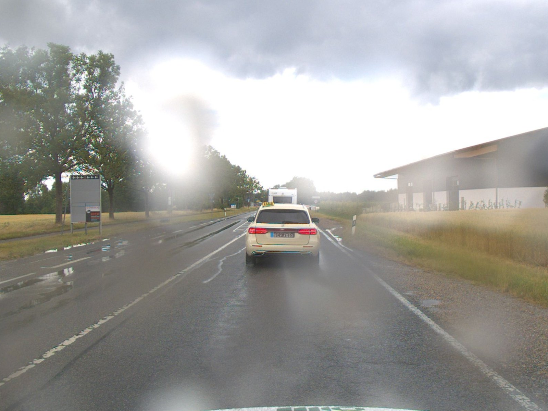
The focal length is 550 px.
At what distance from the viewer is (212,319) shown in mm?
7426

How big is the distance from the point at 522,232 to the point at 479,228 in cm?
344

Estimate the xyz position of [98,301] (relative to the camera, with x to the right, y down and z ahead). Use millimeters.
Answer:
(-2761, 1444, 8789)

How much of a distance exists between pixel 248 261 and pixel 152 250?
7129 millimetres

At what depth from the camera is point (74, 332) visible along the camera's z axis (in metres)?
6.69

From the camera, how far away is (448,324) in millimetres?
7056

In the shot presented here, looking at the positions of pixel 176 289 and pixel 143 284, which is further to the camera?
pixel 143 284

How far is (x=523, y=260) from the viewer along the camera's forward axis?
16.2 m

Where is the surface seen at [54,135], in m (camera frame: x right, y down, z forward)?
(-16.48, -5.00, 42.05)

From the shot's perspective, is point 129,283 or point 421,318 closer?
point 421,318

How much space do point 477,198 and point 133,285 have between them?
65.0m

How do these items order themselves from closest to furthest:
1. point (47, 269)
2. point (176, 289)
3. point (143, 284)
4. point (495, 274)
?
point (176, 289)
point (143, 284)
point (495, 274)
point (47, 269)

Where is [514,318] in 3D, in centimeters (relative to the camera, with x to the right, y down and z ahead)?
(343, 153, 778)

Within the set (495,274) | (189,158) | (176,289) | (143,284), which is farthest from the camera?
(189,158)

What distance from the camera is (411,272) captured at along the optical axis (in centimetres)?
1260

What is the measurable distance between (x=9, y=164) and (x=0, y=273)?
65.0 ft

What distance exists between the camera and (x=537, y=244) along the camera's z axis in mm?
15558

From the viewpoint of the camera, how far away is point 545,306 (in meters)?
8.73

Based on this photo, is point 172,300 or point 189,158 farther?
point 189,158

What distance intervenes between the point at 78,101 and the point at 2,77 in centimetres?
1207

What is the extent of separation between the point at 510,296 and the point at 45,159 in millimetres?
38020

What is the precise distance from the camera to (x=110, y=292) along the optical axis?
383 inches

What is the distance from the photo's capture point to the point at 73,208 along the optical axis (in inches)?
1267
